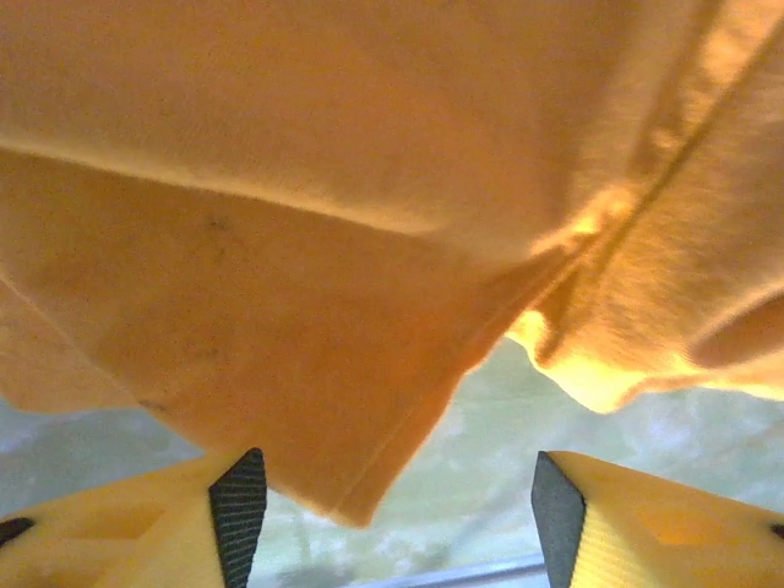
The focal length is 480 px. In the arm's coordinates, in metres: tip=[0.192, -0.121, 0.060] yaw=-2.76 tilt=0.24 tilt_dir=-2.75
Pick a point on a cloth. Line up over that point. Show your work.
Cloth: at (284, 213)
Where the gripper would land: (362, 330)
Gap right in the picture ≈ -0.017 m
Gap up in the picture ≈ 0.033 m
Picture right, in the arm's axes = (cos(yaw), sin(yaw)) = (cos(-2.76), sin(-2.76)) = (-0.928, -0.372)
Picture up, in the arm's axes = (-sin(yaw), cos(yaw)) = (0.372, -0.928)
Move = gap right × picture right + gap up × picture up = -0.017 × (-0.928, -0.372) + 0.033 × (0.372, -0.928) = (0.028, -0.024) m
New position = tip + move = (0.192, -0.121) + (0.028, -0.024) = (0.220, -0.145) m
Length of the move = √(0.028² + (-0.024)²) = 0.037 m
Lined up to begin with (within 0.02 m)? 0.037 ≥ 0.02, so no
